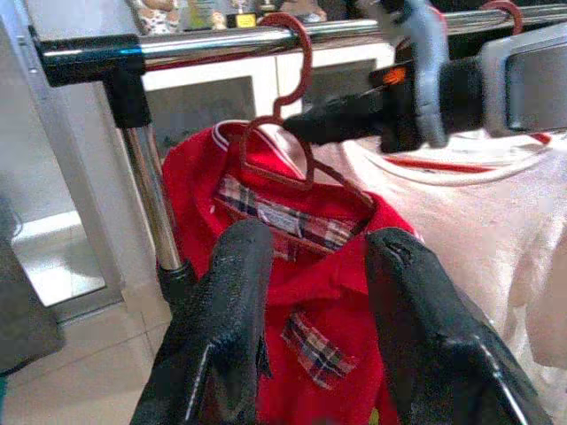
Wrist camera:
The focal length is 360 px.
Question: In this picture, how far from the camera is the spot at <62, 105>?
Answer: 93.4cm

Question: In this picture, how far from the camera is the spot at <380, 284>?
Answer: 8.5cm

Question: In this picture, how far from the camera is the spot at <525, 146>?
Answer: 40.7cm

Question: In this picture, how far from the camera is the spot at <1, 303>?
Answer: 90.1cm

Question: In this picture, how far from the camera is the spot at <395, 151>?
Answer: 25.0cm

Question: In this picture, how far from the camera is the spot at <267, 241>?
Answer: 9.0cm

